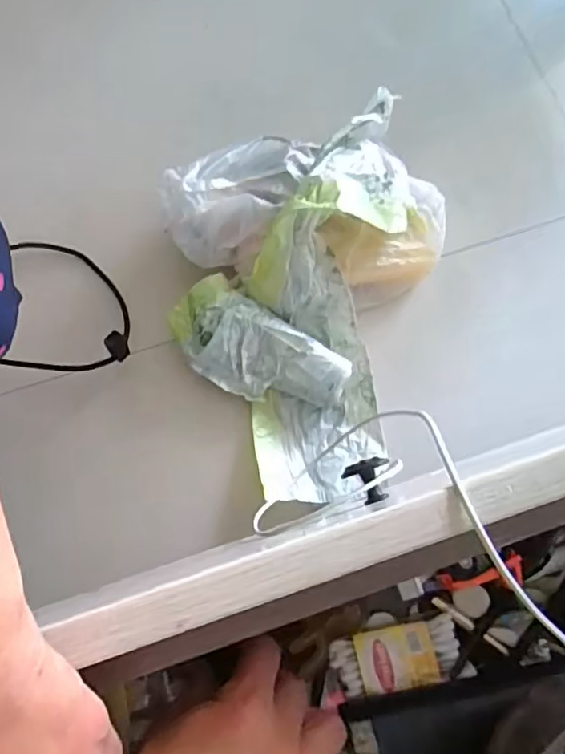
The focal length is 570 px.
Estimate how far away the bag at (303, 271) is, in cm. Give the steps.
Edges: (303, 142), (303, 503)
True size ≈ 30.1 cm
Size in pixels = 503 - 142 = 361 px
Distance = focal length · true size / size in pixels = 570 · 30.1 / 361 = 47.5 cm
